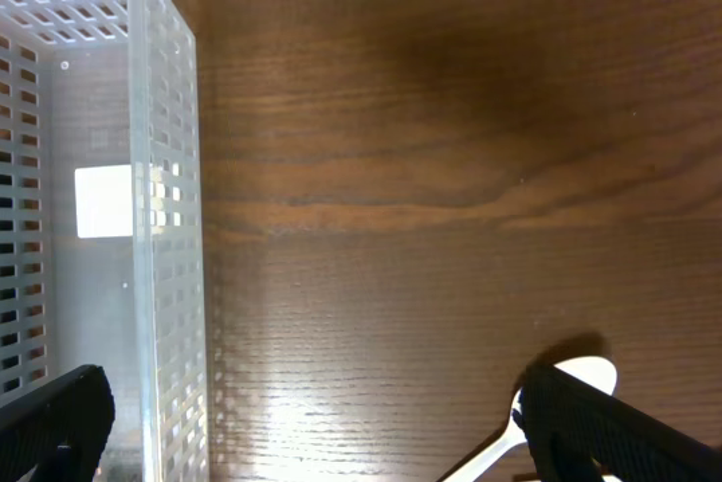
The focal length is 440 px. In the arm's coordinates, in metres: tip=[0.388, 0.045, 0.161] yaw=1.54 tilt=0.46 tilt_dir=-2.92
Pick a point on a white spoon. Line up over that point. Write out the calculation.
White spoon: at (593, 369)
Where the gripper would land: (344, 301)
Offset right in the image ≈ 0.136 m
Offset up in the image ≈ -0.034 m
Image right, in the arm's axes = (cos(yaw), sin(yaw)) = (cos(1.54), sin(1.54)) = (0.031, 1.000)
Image up, in the arm's axes = (-sin(yaw), cos(yaw)) = (-1.000, 0.031)
Move = offset right * image right + offset up * image up = 0.136 * (0.031, 1.000) + (-0.034) * (-1.000, 0.031) = (0.038, 0.135) m
Goal = tip + move = (0.388, 0.045) + (0.038, 0.135) = (0.426, 0.180) m
Distance to move = sqrt(0.038^2 + 0.135^2) = 0.140 m
Lined up to begin with (within 0.02 m)? 0.140 >= 0.02, so no
